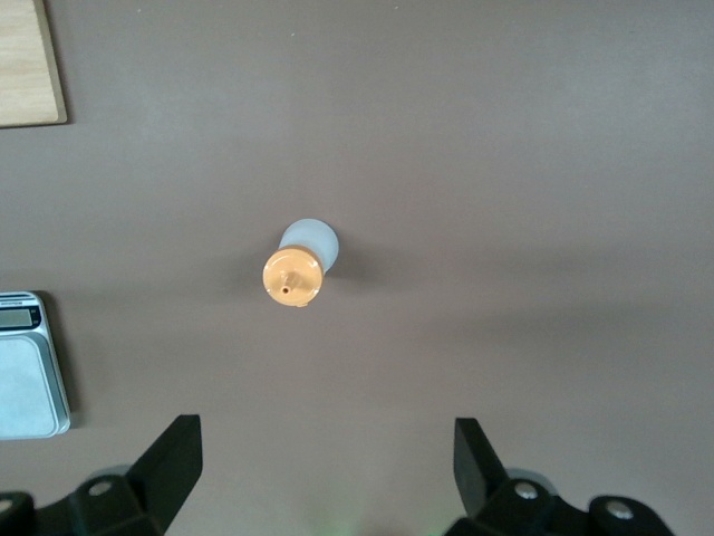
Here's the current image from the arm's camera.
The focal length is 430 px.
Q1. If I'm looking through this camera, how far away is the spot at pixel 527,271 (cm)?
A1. 54.0 cm

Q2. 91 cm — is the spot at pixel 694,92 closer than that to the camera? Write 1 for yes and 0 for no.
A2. 1

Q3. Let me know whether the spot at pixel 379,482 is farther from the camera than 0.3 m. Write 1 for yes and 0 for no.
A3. 1

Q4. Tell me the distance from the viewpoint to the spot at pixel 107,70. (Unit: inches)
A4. 19.5 in

